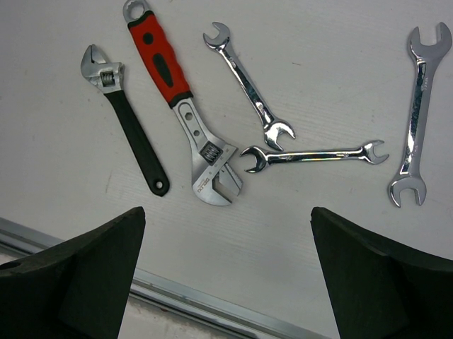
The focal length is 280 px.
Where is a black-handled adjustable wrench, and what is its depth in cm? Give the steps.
Pixel: (102, 73)
Edge pixels: (89, 47), (169, 183)
Apparent size = sqrt((169 - 89)^2 + (183 - 47)^2) = 158 px
True size: about 18.1 cm
Distance = focal length * true size / apparent size = 280 * 18.1 / 158 = 32.1 cm
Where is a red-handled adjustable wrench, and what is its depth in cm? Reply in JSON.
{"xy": [211, 153], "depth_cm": 29.5}
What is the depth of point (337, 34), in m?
0.285
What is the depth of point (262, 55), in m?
0.296
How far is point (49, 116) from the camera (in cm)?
33.3
